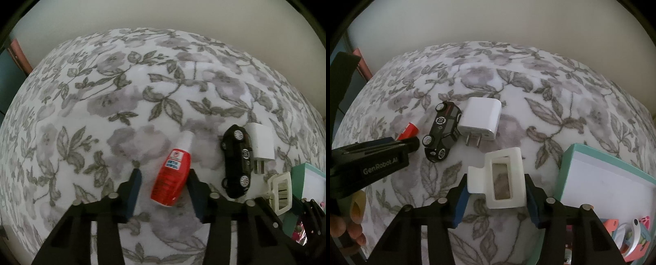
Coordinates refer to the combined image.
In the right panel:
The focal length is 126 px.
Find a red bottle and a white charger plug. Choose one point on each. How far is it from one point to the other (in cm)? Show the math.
Red bottle: at (408, 131), depth ≈ 13.7 cm
White charger plug: at (480, 118), depth ≈ 12.7 cm
Gap in the image plane ≈ 10.0 cm
Depth gap = 13.7 - 12.7 = 1.0 cm
Total distance = sqrt(gap in the image plane^2 + depth gap^2) = sqrt(10.0^2 + 1.0^2) = 10.0 cm
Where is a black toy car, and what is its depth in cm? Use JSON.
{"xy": [444, 130], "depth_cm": 12.0}
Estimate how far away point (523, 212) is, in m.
0.109
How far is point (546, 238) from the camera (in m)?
0.046
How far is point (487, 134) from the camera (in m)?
0.129
